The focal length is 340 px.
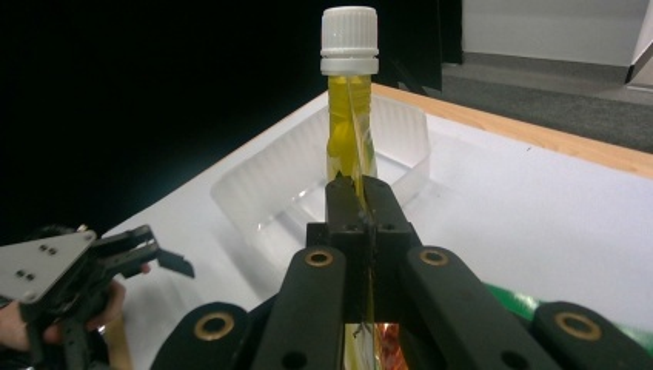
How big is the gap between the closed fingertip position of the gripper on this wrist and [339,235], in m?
0.035

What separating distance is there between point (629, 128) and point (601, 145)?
114.4cm

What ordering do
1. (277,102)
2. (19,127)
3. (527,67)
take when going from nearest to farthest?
1. (19,127)
2. (277,102)
3. (527,67)

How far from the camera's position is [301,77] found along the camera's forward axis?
1.402 meters

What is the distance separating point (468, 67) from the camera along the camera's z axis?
1847 mm

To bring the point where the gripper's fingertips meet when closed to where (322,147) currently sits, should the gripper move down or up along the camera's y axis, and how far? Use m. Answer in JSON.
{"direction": "up", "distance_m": 0.057}

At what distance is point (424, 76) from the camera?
5.055 feet

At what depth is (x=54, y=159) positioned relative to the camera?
1.007 m

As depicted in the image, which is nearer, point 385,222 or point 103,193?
point 385,222

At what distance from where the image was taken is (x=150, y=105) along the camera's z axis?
3.605 ft

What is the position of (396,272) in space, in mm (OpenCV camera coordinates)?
(16, 20, 77)

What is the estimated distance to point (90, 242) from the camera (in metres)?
0.275

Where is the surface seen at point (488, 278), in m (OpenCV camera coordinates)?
(0.149, 0.085, 0.304)

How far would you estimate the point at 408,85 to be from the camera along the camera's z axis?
5.138 ft

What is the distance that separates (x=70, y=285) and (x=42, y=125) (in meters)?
0.931

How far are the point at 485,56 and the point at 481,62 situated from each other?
46mm

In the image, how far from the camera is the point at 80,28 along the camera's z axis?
90.9 centimetres

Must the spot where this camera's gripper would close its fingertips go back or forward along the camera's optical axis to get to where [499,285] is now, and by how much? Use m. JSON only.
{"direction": "forward", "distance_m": 0.182}

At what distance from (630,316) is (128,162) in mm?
1272

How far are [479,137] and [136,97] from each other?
104.4 cm

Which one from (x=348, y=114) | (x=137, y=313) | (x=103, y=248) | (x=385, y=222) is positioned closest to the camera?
(x=385, y=222)

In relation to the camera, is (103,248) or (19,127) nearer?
(103,248)

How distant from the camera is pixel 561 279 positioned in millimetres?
284

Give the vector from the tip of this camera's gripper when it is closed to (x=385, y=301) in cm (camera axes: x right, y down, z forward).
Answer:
(0.5, 2.1, -3.3)

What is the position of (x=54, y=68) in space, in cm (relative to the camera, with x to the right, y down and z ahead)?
(-75.0, -32.0, 91.9)

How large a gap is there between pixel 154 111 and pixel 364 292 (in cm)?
121.6

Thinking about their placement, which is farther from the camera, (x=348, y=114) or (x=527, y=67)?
(x=527, y=67)
